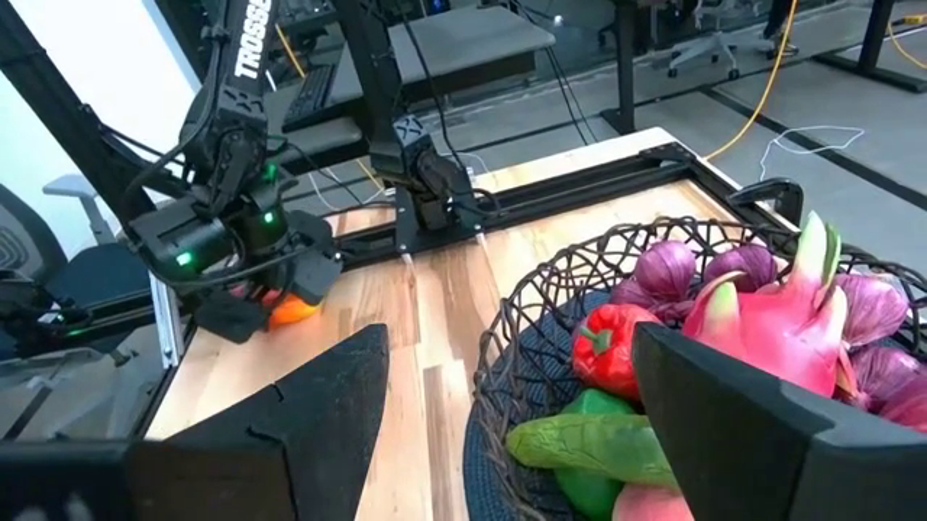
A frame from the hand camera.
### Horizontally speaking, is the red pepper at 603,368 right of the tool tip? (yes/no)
yes

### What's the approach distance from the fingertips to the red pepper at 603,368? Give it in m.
Approximately 0.19 m.

